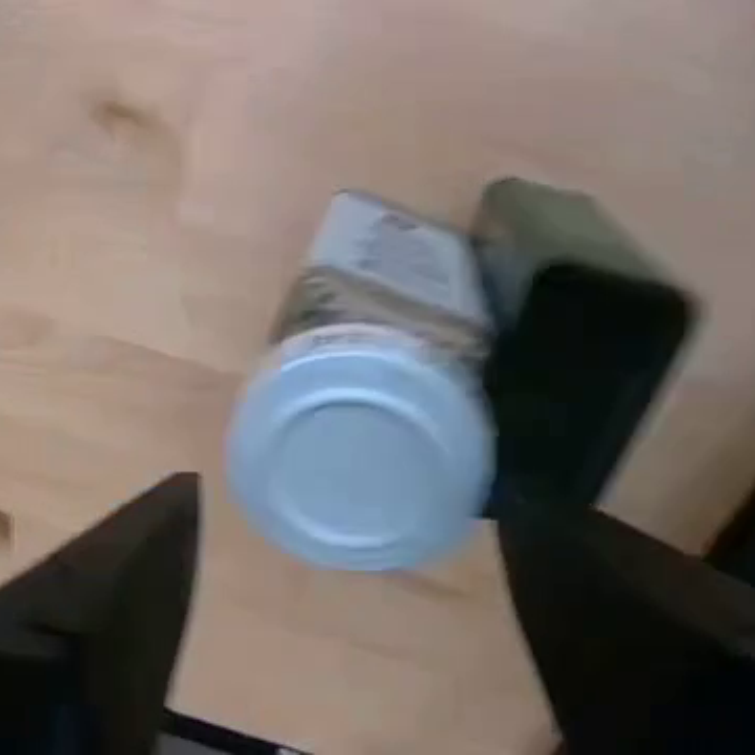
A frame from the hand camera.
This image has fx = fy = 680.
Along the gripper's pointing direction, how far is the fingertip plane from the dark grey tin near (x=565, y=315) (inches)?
about 0.9 in
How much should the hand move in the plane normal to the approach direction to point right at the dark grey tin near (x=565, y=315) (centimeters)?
right by 4.0 cm, then up by 2.4 cm
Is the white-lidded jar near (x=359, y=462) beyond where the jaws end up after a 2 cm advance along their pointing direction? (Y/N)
N
